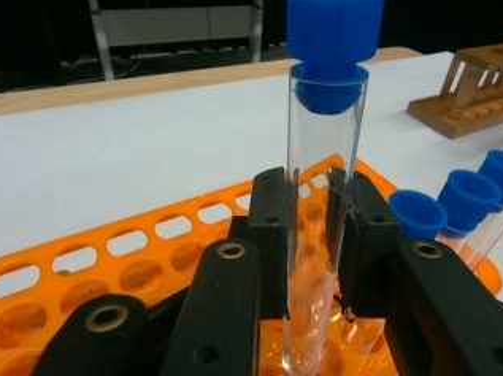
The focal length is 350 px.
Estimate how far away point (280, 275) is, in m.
0.080
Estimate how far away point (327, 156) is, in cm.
6.7
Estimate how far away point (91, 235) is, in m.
0.163
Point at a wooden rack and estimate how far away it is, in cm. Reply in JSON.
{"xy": [494, 97], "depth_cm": 44.1}
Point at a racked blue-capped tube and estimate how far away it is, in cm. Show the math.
Pixel: (468, 197)
Endpoints: (441, 192), (479, 221)
Size in pixels = √((479 − 441)² + (221 − 192)²) = 48 px
Physical size ≈ 1.4 cm
Distance = focal length × physical size / size in pixels = 350 × 1.4 / 48 = 10.2 cm
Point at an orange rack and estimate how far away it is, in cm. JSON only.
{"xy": [10, 299], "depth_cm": 13.5}
